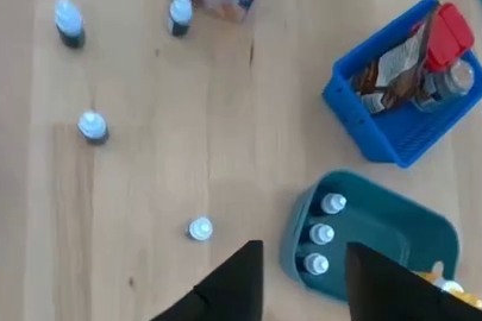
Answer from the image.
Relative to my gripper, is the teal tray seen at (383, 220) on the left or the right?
Right, judging by the image.
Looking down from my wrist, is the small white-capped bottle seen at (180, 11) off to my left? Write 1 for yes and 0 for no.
1
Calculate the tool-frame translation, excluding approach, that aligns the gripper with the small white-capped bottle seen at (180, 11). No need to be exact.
Shift 0.09 metres to the left and 0.09 metres up.
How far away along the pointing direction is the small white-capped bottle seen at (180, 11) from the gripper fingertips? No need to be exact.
That'd be 0.25 metres.
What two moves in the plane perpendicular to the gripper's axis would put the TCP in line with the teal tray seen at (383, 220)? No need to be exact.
The alignment correction needed for the teal tray seen at (383, 220) in the gripper frame is 0.10 metres to the right and 0.10 metres down.
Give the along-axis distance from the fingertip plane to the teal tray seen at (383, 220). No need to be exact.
About 0.25 metres, forward only.
